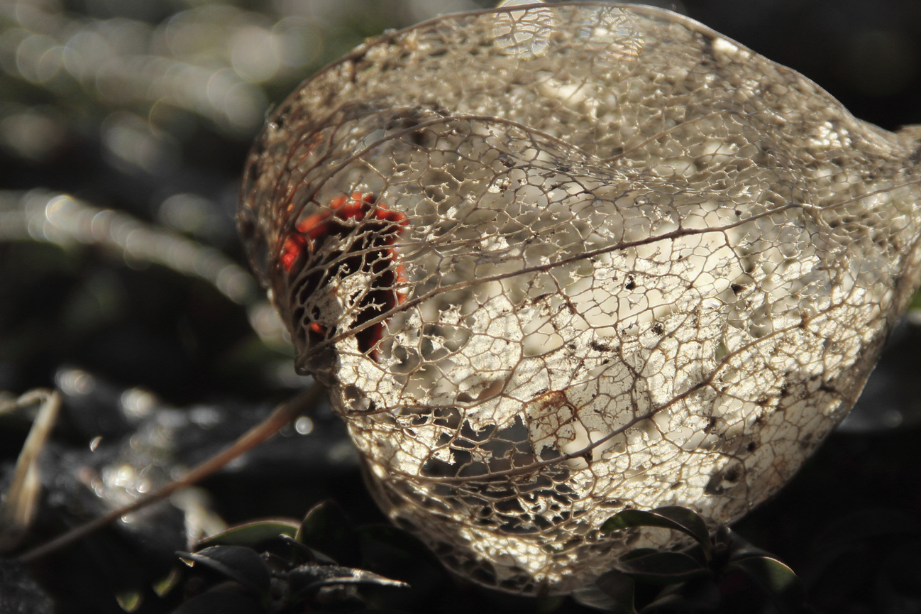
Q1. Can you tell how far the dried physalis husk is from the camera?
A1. It's about 7 cm away.

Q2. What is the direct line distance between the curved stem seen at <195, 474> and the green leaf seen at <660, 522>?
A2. roughly 3 cm

